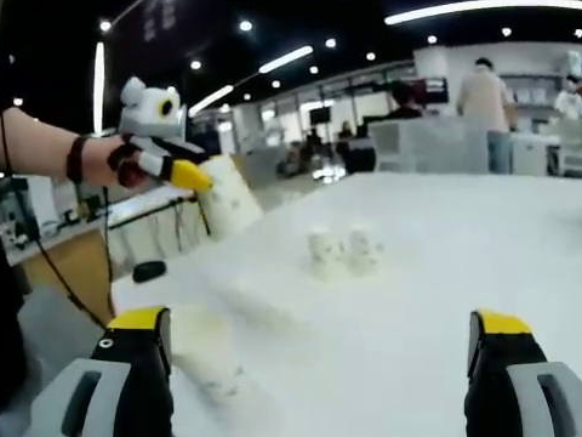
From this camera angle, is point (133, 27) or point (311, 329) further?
point (133, 27)

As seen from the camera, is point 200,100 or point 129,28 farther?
point 200,100

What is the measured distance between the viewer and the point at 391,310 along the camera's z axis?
1.056ft

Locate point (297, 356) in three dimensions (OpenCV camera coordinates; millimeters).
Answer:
(4, 168, 281)

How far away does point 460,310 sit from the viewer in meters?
0.275

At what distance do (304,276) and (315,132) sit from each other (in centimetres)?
514.5

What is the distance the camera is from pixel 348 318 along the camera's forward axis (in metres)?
0.328

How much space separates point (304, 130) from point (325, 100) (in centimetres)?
79.8

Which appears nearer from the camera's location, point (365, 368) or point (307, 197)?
point (365, 368)

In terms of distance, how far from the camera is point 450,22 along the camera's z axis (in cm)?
285.4

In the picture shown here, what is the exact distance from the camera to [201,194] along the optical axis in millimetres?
271

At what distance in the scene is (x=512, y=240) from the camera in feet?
1.221

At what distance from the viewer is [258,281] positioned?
475 millimetres

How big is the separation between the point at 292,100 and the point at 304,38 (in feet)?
5.014

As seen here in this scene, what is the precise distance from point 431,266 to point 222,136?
5272mm

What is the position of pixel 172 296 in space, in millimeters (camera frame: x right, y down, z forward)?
(-238, 158, 459)

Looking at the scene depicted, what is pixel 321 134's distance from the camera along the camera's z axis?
5226mm
